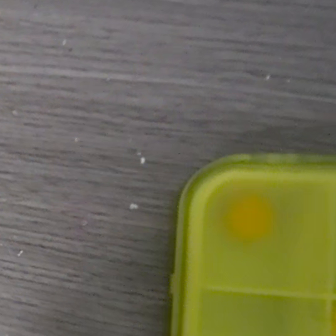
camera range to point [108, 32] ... 15.4 centimeters.
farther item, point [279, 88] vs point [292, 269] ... Point [279, 88].
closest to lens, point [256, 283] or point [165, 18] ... Point [256, 283].
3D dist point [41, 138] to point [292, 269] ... 8.1 centimeters.
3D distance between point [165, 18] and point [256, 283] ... 8.3 centimeters.
